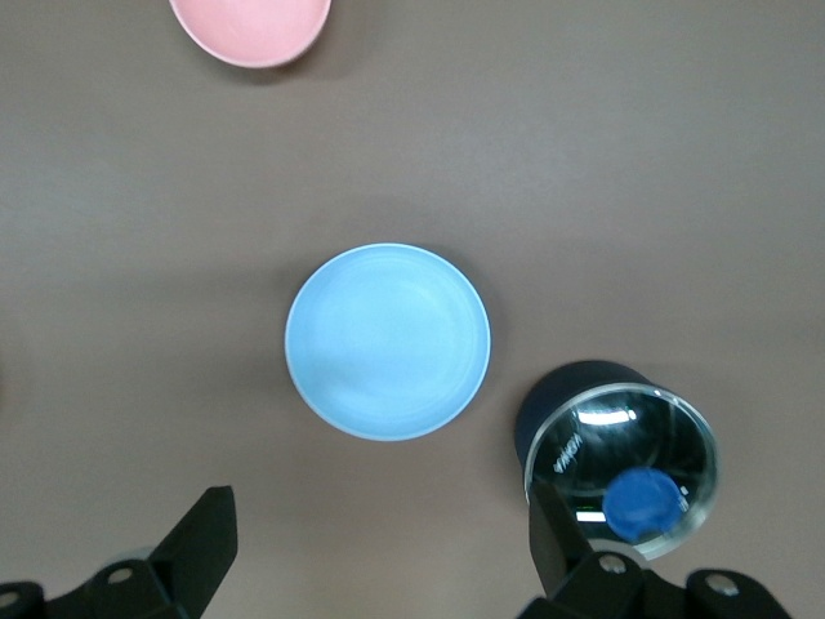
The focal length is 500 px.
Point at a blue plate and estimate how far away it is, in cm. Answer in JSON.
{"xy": [388, 328], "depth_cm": 50.5}
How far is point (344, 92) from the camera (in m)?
0.47
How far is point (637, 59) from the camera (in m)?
0.45
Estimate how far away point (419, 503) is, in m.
0.54
